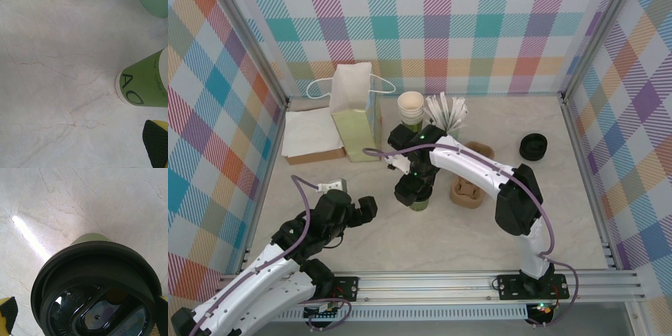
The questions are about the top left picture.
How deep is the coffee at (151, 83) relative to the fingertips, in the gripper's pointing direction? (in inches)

4.0 inches

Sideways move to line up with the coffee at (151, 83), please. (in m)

right by 0.110 meters

